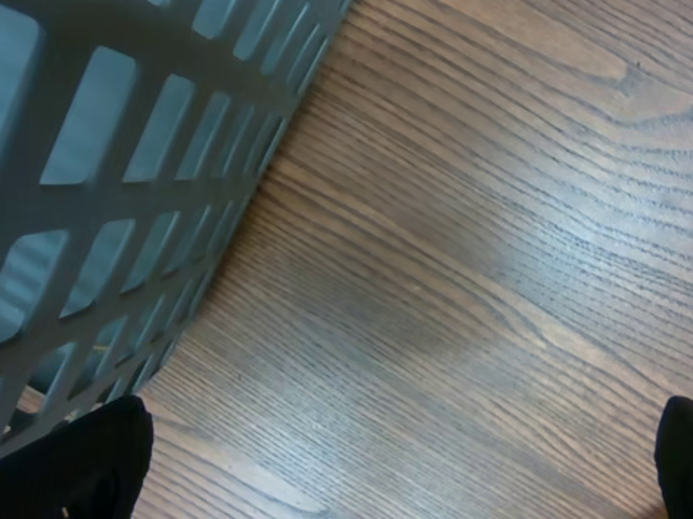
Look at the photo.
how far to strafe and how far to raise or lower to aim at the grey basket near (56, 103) left 0.054 meters, then up 0.061 meters
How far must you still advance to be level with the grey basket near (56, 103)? 0.008 meters
